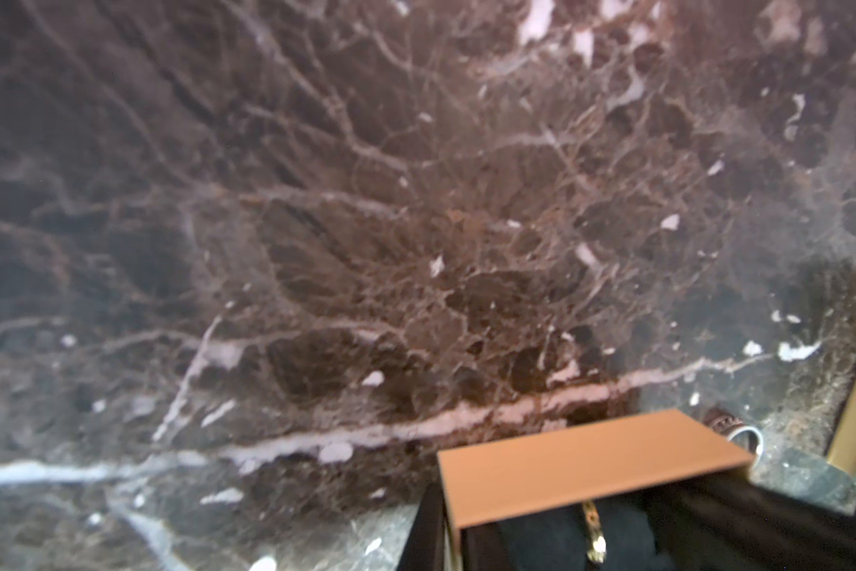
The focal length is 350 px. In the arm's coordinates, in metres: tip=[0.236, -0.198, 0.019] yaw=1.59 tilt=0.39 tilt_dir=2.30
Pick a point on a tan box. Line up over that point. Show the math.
Tan box: pixel (582, 464)
Spot straight below the gripper: (443, 481)
Error right in the picture ≈ 0.030 m
Error up in the picture ≈ 0.013 m
Picture right, in the arm's axes = (cos(yaw), sin(yaw)) = (cos(1.59), sin(1.59)) = (-0.019, 1.000)
Picture up, in the arm's axes = (-sin(yaw), cos(yaw)) = (-1.000, -0.019)
Move = error right · picture right + error up · picture up = 0.030 · (-0.019, 1.000) + 0.013 · (-1.000, -0.019) = (-0.014, 0.030) m
Target = tip + move = (0.236, -0.198) + (-0.014, 0.030) = (0.222, -0.168) m
Distance to move = √((-0.014)² + 0.030²) = 0.033 m
Lined up before moving (within 0.02 m)? 0.033 ≥ 0.02, so no
